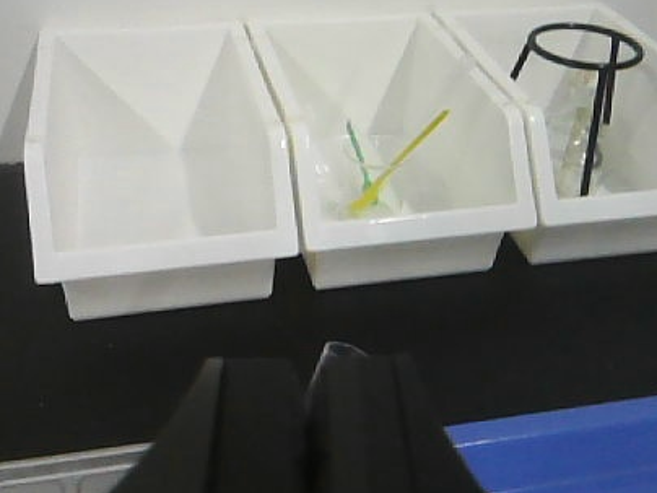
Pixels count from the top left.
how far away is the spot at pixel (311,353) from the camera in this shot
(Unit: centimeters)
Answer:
~50.9 cm.
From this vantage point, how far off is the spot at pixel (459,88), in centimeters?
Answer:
~60.4 cm.
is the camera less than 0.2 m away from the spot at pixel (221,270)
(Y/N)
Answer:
N.
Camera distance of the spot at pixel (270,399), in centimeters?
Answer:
~10.0 cm.
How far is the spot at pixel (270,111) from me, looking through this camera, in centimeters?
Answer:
~53.5 cm.
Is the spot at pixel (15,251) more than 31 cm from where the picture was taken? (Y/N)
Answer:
Y.
